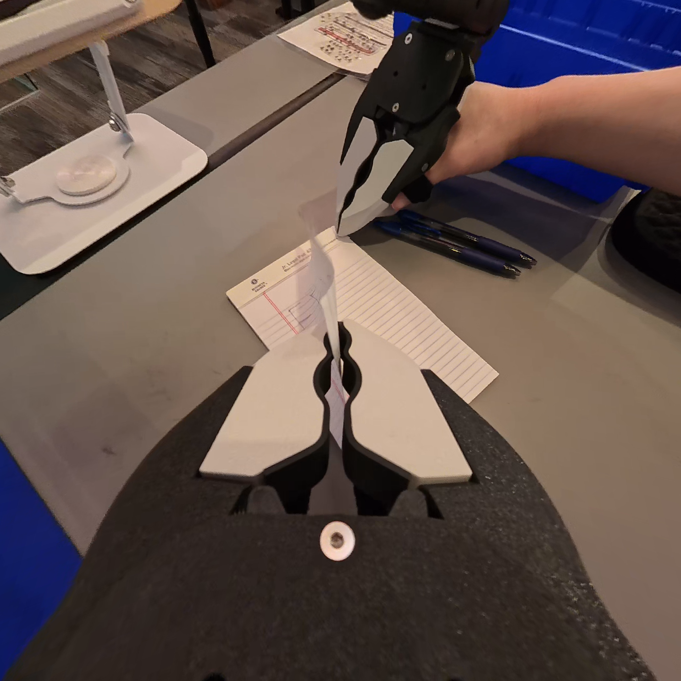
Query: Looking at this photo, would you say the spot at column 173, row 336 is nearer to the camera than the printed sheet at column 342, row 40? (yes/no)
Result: yes
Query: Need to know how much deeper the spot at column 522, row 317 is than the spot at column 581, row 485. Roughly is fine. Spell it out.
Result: fifty-three millimetres
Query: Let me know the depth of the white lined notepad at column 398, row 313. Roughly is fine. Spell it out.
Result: two hundred forty-six millimetres
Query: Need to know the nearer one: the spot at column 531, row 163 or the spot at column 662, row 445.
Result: the spot at column 662, row 445
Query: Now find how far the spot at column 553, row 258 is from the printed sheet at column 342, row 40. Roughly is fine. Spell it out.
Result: four hundred sixty-seven millimetres
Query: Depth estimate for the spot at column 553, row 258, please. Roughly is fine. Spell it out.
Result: two hundred sixty-nine millimetres
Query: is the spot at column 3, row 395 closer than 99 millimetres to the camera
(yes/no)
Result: no
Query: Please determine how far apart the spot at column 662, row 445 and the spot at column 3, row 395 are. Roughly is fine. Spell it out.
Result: four hundred ninety-five millimetres
